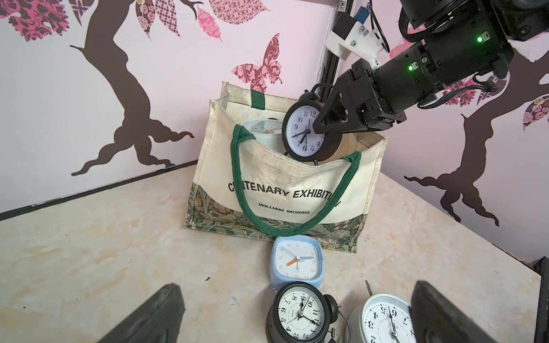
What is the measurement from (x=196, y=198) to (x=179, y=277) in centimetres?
12.0

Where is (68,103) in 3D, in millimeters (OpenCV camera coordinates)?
(-374, -118, 462)

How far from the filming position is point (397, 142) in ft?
2.440

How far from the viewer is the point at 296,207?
379 millimetres

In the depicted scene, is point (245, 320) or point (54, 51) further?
point (54, 51)

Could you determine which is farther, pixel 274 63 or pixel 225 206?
pixel 274 63

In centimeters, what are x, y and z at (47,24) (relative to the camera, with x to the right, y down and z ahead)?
(-35.4, -21.8, 39.5)

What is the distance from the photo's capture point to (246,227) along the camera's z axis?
44.4cm

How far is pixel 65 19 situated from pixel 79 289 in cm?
39.5

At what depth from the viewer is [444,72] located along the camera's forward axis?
224 millimetres

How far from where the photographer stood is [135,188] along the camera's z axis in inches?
21.37

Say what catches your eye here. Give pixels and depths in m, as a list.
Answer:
- pale blue square clock [297,263]: 0.416 m
- round black twin-bell alarm clock [303,134]: 0.361 m

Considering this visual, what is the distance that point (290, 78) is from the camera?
0.781m

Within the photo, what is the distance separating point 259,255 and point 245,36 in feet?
1.631

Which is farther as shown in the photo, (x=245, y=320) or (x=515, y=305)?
(x=515, y=305)

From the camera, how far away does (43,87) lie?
43.2 centimetres

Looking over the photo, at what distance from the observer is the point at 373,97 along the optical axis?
25.5 centimetres

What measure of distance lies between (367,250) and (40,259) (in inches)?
22.08
